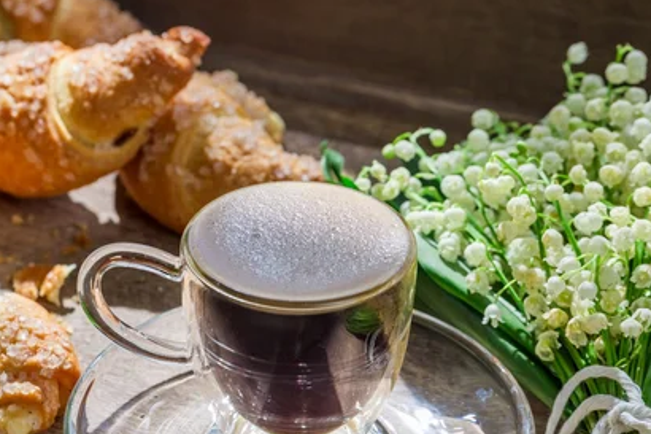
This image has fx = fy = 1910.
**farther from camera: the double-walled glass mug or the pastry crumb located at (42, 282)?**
pastry crumb

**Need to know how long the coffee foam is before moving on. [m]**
0.063

